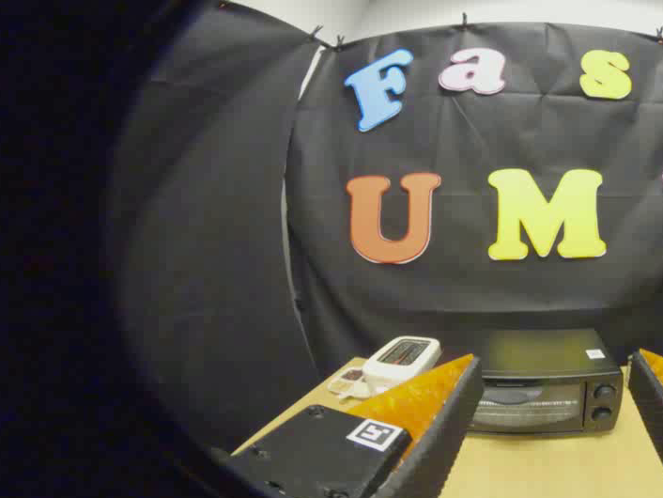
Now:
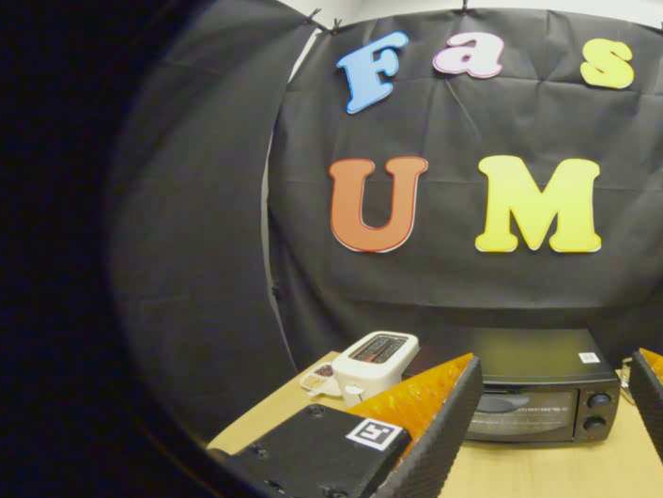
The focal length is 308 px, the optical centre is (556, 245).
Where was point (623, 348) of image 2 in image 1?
[628, 346]
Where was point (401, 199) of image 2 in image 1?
[417, 213]
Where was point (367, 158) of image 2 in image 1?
[382, 175]
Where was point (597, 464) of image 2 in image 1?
[606, 452]
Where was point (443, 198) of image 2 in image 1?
[456, 211]
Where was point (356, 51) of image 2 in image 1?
[362, 69]
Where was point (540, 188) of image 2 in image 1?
[547, 198]
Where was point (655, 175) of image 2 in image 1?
[656, 181]
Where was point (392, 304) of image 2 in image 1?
[412, 312]
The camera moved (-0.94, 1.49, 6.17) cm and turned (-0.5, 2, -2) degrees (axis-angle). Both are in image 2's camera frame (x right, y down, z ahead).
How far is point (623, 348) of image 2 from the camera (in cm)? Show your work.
Same point in image 1: (628, 346)
Lens distortion: too large to triangulate
Depth ≈ 84.0 cm
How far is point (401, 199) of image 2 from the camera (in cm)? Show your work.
Same point in image 1: (417, 213)
Lens distortion: too large to triangulate
Depth ≈ 78.5 cm
